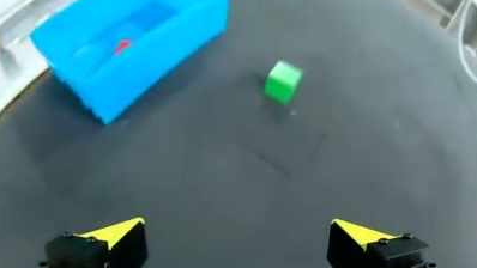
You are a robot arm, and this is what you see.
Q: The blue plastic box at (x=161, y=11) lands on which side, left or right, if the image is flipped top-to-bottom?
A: Left
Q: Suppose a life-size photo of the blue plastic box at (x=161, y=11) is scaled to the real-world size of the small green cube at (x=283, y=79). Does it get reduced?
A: Yes
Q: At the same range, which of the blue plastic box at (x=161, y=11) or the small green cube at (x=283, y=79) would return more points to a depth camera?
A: The blue plastic box
